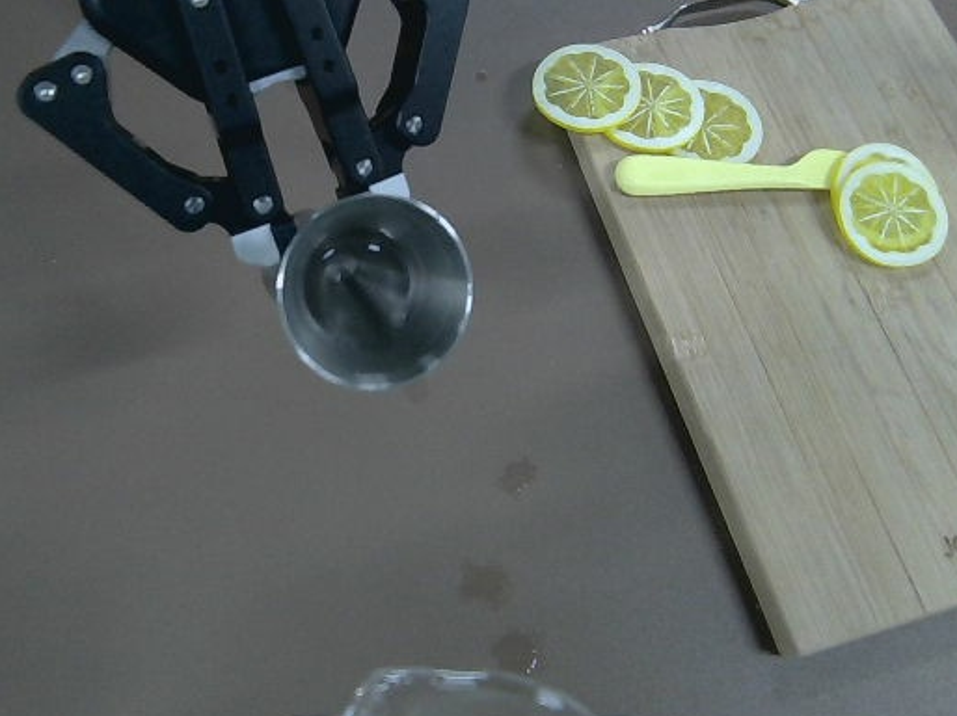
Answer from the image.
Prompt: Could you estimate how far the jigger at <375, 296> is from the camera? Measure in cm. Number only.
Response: 24.1

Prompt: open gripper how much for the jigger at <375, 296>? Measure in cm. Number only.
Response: 5.1

